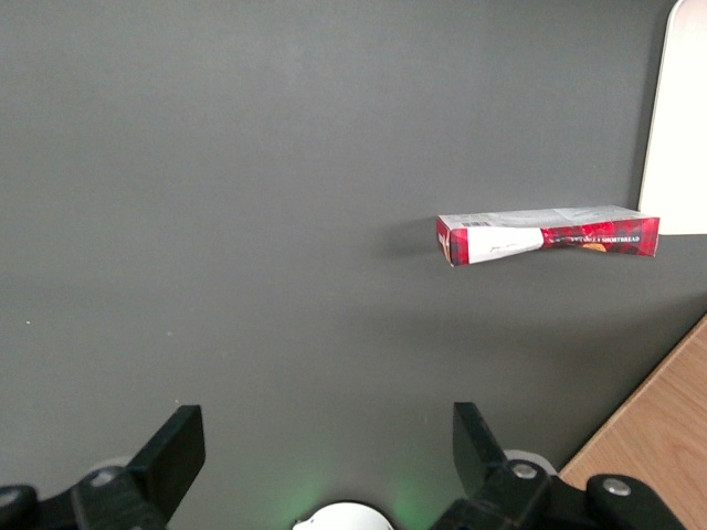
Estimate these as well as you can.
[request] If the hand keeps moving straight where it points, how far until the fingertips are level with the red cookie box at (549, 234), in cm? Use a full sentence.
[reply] Depth-wise, along the approach, the red cookie box at (549, 234) lies in front of the fingers by 27.1 cm.
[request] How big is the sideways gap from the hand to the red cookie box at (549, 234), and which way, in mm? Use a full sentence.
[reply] The TCP must translate sideways to align with the red cookie box at (549, 234), by 205 mm right.
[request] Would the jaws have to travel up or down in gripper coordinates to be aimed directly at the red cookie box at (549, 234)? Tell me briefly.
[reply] Shift up.
